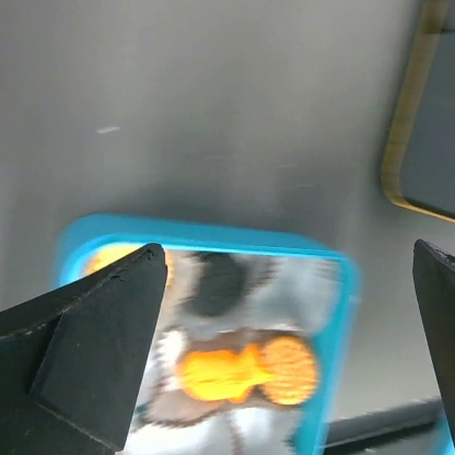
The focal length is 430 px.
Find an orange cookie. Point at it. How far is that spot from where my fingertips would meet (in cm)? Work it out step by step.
Where the fingertips would meet: at (287, 252), depth ≈ 14.9 cm
Orange cookie: at (290, 361), depth ≈ 31.0 cm
Forward = object depth - fingertip depth = 31.0 - 14.9 = 16.1 cm
Right of the fingertips ≈ 0.3 cm
Down from the fingertips ≈ 10.0 cm
Total distance = √(forward² + right² + down²) = √(16.1² + 0.3² + 10.0²) = 19.0 cm
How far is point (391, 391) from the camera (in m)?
0.432
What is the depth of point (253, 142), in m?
0.304
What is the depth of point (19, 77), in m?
0.224
